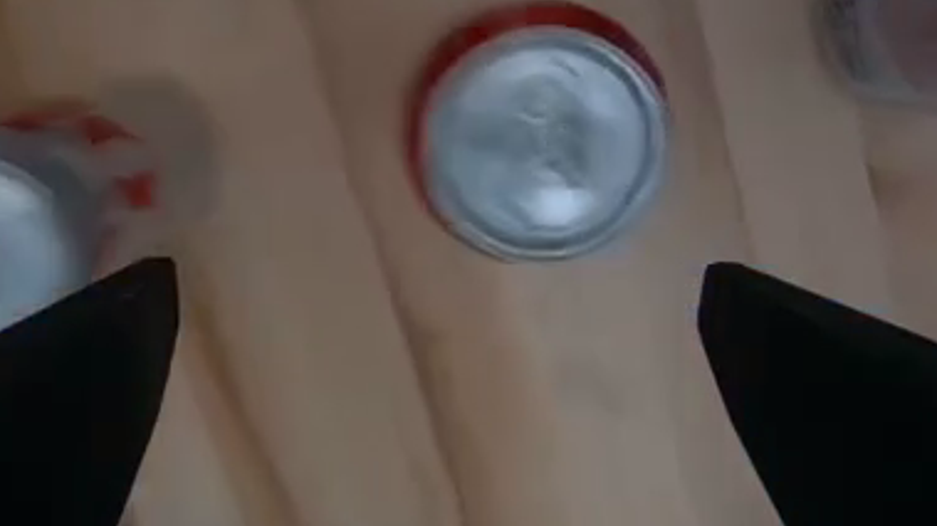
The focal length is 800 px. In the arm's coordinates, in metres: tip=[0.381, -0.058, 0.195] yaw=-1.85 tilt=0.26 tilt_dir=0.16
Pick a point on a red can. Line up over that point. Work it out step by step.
Red can: at (537, 137)
Where the gripper would land: (456, 210)
Error right in the image ≈ 0.018 m
Error up in the image ≈ 0.017 m
Image right, in the arm's axes = (cos(yaw), sin(yaw)) = (cos(-1.85), sin(-1.85)) = (-0.276, -0.961)
Image up, in the arm's axes = (-sin(yaw), cos(yaw)) = (0.961, -0.276)
Move = error right · image right + error up · image up = 0.018 · (-0.276, -0.961) + 0.017 · (0.961, -0.276) = (0.011, -0.022) m
Target = tip + move = (0.381, -0.058) + (0.011, -0.022) = (0.392, -0.080) m
Length of the move = √(0.011² + (-0.022)²) = 0.025 m
Lined up before moving (within 0.02 m)? 0.025 ≥ 0.02, so no
